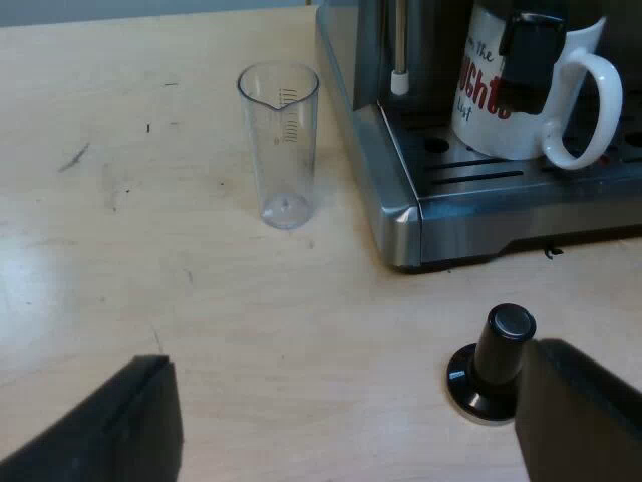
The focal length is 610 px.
Please report the distance between the lens and pixel (31, 264).
a: 24.7 cm b: 8.4 cm c: 14.4 cm d: 42.3 cm

d

How far back from the lens is pixel (443, 47)?
a: 28.6 cm b: 42.8 cm c: 64.0 cm

b

Is pixel (424, 90) at less than 90 cm from the camera?
a: No b: Yes

b

Depth comparison between pixel (169, 30) and pixel (98, 397): which is farther?
a: pixel (98, 397) b: pixel (169, 30)

b

Guess how far pixel (162, 20) is from the lens.
a: 65.2 cm b: 31.6 cm

a

Say the depth of pixel (214, 403).
a: 70.5 cm b: 35.5 cm

b

Tell me the distance between pixel (31, 264) and pixel (169, 30).
a: 21.9 cm b: 32.5 cm c: 48.0 cm

b

